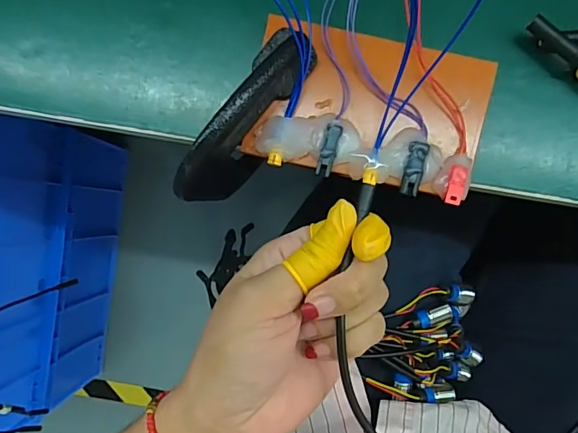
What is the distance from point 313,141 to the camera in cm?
23.7

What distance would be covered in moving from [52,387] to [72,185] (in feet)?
1.168

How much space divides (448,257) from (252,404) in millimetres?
231

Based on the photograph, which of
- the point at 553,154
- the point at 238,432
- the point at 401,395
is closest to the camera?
the point at 238,432

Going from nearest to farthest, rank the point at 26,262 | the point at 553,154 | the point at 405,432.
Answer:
1. the point at 553,154
2. the point at 405,432
3. the point at 26,262

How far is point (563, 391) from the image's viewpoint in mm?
345

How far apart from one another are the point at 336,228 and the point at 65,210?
2.322ft

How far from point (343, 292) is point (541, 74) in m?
0.160

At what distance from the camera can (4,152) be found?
0.661m

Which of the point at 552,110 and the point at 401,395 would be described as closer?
the point at 552,110

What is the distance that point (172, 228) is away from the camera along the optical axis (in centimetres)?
106.2

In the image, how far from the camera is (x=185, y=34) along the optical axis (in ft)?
0.848

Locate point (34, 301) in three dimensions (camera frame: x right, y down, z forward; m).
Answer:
(-0.410, 0.140, 0.761)

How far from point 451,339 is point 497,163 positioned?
0.644 ft

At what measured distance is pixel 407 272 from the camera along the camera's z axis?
360mm

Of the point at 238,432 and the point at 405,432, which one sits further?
the point at 405,432

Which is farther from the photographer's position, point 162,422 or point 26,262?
point 26,262

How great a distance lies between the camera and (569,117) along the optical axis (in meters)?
0.240

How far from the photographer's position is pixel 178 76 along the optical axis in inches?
10.22

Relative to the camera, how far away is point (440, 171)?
0.761ft

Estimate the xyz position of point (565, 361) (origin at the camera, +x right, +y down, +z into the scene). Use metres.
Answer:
(0.226, 0.118, 0.354)

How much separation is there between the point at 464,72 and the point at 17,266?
71.0 cm

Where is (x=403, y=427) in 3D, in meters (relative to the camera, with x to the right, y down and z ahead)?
(0.082, 0.151, 0.313)
